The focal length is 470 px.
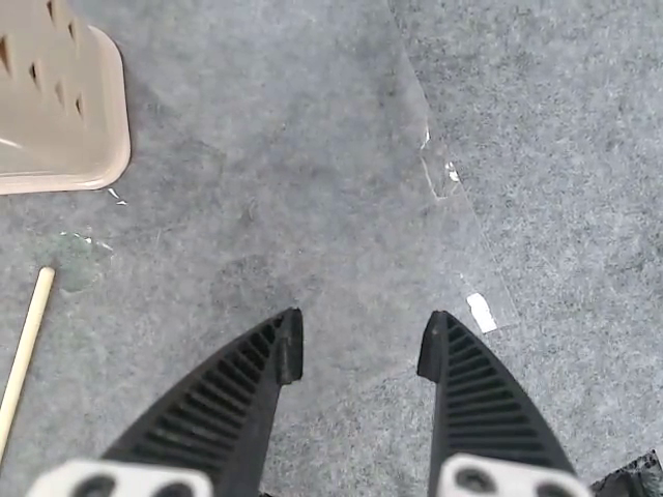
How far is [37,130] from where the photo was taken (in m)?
0.15

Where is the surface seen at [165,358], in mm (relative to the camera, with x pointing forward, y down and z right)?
(220, 51, -83)

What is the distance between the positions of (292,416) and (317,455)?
23 millimetres

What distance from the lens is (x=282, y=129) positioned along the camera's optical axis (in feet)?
0.74

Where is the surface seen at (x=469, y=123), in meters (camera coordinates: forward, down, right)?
(0.238, -0.064, 0.065)

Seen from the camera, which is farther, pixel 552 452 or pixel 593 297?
pixel 593 297

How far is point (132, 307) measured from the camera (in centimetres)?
21.8

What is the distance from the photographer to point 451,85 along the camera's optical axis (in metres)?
0.24

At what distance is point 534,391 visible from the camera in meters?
0.24

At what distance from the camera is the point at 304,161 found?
0.23 m

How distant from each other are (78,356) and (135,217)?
0.07 m

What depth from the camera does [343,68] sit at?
230mm

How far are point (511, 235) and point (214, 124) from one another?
0.16 meters

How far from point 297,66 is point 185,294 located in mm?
122

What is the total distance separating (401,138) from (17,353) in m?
0.20

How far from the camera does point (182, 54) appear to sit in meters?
0.22

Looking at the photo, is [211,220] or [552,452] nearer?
[552,452]

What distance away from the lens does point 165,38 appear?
21.9 centimetres

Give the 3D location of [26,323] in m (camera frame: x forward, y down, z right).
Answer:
(0.209, 0.033, -0.141)

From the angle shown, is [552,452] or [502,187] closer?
[552,452]

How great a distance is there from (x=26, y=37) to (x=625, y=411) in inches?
12.03
